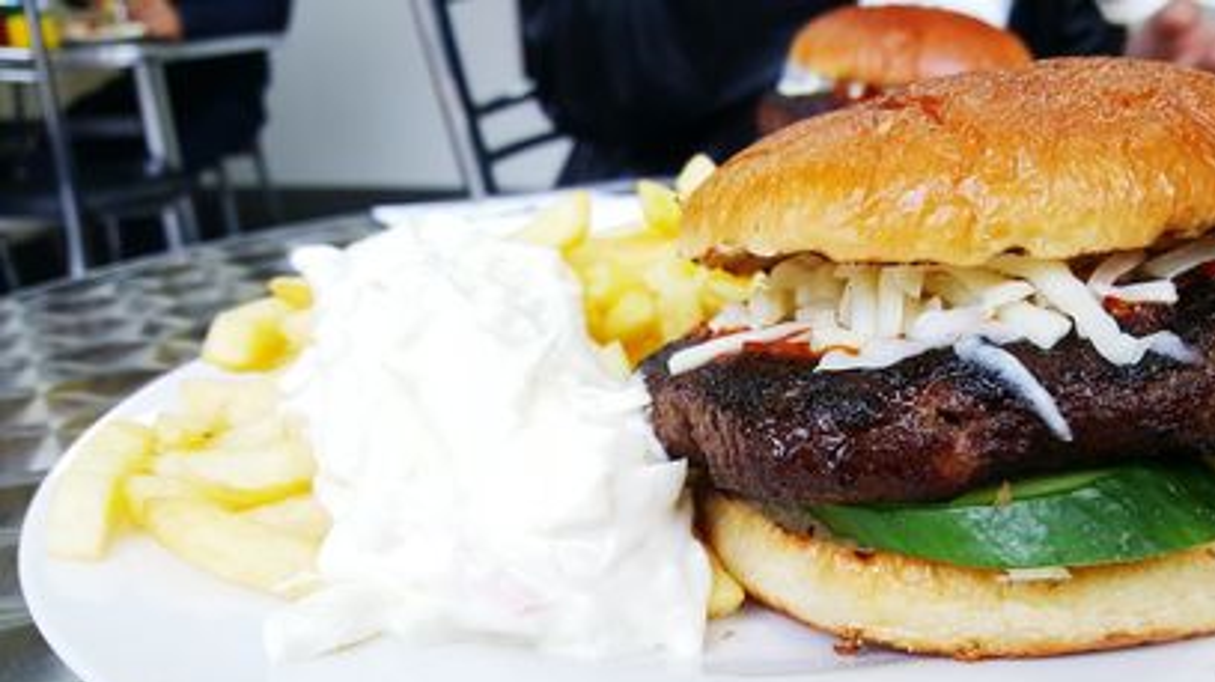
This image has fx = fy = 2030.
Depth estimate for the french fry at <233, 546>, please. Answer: The french fry at <233, 546> sits about 34.5 cm away.
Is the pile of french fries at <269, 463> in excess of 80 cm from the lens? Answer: no
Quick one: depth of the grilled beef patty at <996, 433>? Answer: Estimated at 31.9 cm.
